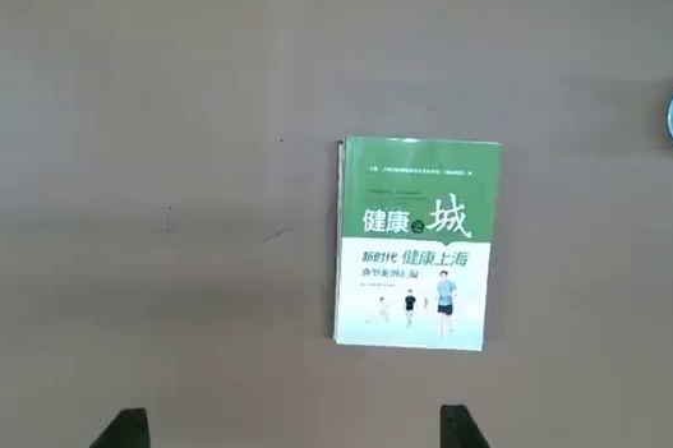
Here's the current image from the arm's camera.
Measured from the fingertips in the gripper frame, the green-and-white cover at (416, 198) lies 4.3 in right, 2.0 in up and 16.1 in forward.
